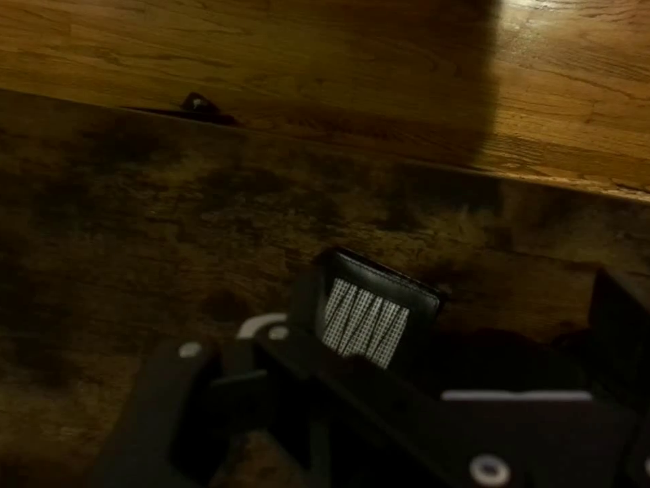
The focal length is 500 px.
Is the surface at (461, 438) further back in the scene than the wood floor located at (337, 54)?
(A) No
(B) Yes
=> (A) No
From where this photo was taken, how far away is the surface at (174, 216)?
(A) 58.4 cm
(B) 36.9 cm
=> (B) 36.9 cm
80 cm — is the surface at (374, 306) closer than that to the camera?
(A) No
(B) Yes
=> (B) Yes
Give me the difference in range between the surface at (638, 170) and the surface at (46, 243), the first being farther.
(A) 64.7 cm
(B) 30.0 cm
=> (A) 64.7 cm
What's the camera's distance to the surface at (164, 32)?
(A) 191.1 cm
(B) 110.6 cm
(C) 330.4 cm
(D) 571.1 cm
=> (B) 110.6 cm
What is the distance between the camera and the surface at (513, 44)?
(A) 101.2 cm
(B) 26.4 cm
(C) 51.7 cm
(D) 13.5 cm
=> (A) 101.2 cm
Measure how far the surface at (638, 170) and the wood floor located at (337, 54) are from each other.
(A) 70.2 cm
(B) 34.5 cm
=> (A) 70.2 cm
